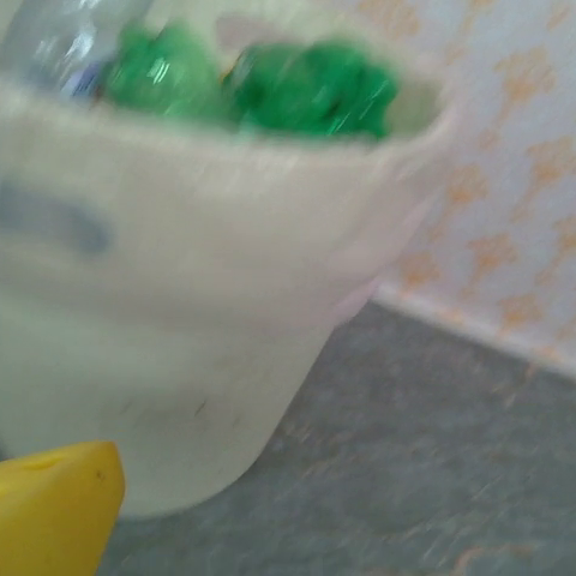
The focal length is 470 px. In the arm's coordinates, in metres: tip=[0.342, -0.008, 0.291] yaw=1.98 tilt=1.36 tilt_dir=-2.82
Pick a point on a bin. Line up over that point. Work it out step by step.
Bin: pixel (144, 300)
Spot straight below the gripper: below the image
Offset right in the image ≈ -0.059 m
Offset up in the image ≈ 0.072 m
Image right, in the arm's axes = (cos(yaw), sin(yaw)) = (cos(1.98), sin(1.98)) = (-0.398, 0.917)
Image up, in the arm's axes = (-sin(yaw), cos(yaw)) = (-0.917, -0.398)
Move = offset right × image right + offset up × image up = -0.059 × (-0.398, 0.917) + 0.072 × (-0.917, -0.398) = (-0.043, -0.083) m
Target = tip + move = (0.342, -0.008) + (-0.043, -0.083) = (0.299, -0.091) m
Distance to move = √((-0.043)² + (-0.083)²) = 0.093 m
Already lined up (within 0.02 m)? 0.093 ≥ 0.02, so no
